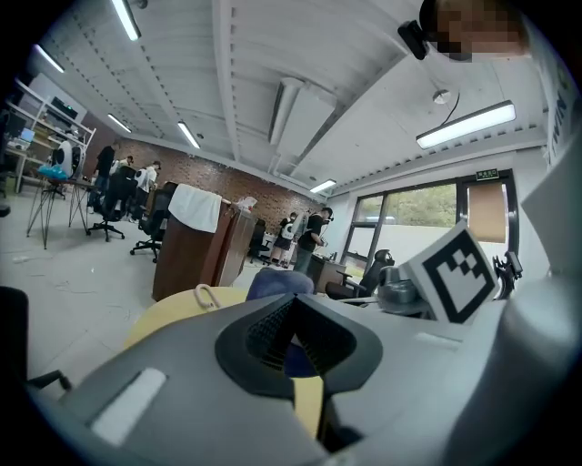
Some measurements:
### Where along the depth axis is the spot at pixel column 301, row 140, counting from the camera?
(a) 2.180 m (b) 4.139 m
a

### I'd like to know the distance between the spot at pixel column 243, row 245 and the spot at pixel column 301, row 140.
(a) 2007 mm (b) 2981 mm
a

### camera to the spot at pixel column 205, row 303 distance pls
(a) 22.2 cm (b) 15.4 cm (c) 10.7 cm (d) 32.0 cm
d

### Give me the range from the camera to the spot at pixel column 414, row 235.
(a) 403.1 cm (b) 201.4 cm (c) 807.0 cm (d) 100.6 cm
b

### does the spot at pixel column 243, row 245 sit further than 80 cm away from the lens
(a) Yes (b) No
a

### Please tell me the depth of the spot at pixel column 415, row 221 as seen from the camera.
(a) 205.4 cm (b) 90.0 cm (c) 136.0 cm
a

